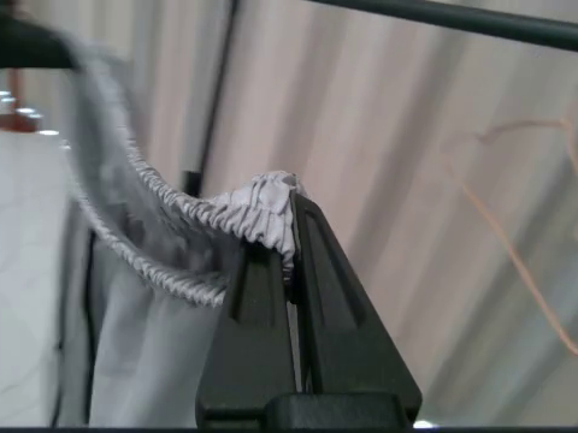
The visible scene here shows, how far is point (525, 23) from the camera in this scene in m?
0.54

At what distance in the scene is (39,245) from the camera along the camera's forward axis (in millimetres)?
1632

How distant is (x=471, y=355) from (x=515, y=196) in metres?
0.49

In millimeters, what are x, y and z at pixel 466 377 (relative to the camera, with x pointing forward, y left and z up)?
(1242, -537, -491)

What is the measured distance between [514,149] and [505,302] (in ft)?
1.38

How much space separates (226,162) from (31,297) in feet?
3.21

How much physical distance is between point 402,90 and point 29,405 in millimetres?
1429

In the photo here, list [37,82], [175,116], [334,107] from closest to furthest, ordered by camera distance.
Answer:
[334,107] < [175,116] < [37,82]

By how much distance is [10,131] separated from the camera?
2.54 metres

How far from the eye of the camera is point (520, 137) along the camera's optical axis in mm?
1082

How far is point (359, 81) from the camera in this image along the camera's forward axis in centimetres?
132.7

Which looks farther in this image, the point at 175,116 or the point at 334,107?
the point at 175,116

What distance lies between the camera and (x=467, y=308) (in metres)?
1.21

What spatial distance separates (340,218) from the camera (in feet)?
4.77

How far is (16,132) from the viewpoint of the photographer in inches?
99.74

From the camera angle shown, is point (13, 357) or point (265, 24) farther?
point (265, 24)

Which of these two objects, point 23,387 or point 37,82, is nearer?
point 23,387

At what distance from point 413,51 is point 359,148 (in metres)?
0.34

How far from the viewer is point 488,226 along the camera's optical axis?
117.4cm

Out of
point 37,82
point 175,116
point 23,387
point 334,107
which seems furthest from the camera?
point 37,82

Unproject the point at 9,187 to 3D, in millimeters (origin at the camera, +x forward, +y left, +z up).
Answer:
(1948, 1515, 160)

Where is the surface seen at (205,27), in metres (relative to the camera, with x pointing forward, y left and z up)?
(1.669, 0.369, 0.830)

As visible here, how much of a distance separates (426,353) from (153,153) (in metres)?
1.56
